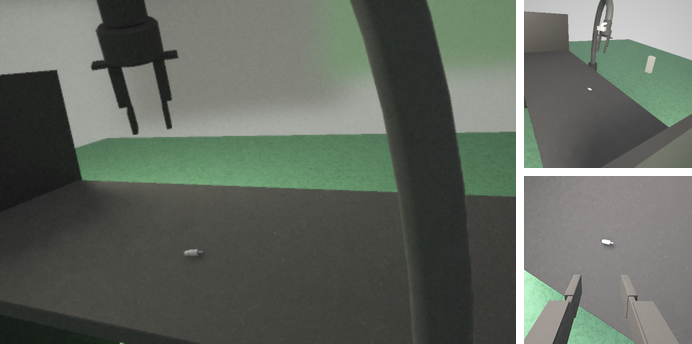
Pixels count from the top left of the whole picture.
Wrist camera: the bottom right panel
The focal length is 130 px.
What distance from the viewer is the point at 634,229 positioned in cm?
40.8

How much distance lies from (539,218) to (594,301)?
0.30 meters

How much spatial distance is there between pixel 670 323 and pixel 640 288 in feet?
0.48

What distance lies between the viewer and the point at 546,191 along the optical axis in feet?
1.26

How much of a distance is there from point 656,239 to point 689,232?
10.9 cm

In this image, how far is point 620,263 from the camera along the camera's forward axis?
40.3 centimetres

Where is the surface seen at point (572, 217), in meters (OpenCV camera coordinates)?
(-0.110, -0.129, 0.390)

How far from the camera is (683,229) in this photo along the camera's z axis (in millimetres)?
422

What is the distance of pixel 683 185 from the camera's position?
42.4 cm

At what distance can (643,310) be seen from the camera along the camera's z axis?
0.272 ft

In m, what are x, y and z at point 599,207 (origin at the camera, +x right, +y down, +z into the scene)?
(-0.027, -0.162, 0.398)

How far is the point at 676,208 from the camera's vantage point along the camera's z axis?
1.382 ft

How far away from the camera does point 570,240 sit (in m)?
0.39

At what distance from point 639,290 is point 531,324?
1.10 meters

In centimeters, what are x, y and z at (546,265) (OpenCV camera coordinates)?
(-18.5, 1.7, 38.1)

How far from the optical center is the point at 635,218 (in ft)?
1.34

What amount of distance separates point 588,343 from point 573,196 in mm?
1173
